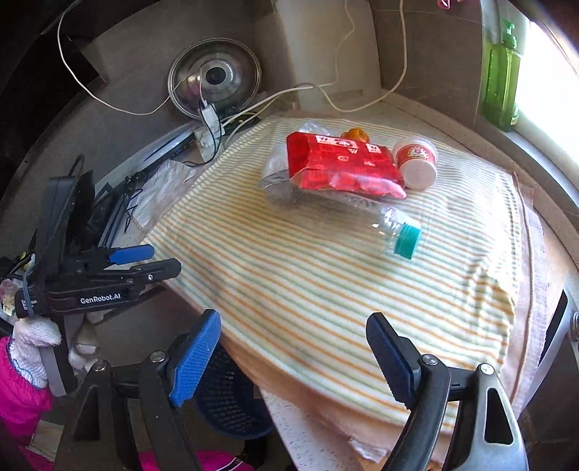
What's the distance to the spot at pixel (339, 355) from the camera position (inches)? 7.0 inches
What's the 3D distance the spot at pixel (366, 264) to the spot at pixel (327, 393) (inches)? 5.3 inches
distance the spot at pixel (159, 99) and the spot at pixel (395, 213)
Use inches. 30.2 inches
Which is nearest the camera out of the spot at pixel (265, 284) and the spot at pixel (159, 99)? the spot at pixel (265, 284)
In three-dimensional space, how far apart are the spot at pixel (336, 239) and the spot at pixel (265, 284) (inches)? 3.8 inches
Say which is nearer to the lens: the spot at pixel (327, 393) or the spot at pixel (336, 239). the spot at pixel (327, 393)
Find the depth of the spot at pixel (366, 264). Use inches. 8.9 inches
